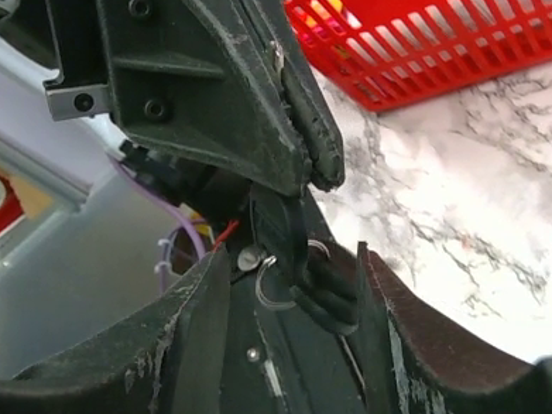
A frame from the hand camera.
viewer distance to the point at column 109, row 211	804 mm
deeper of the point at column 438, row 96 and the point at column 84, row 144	the point at column 84, row 144
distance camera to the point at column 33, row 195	1756 mm
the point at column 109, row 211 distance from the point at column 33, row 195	1081 mm
